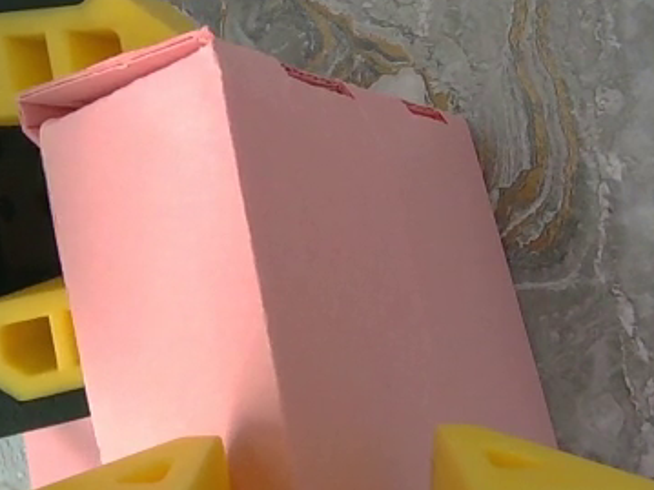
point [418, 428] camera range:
4.6 in
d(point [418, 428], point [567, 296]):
2.7 in
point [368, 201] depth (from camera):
4.8 in
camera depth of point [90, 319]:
4.2 in
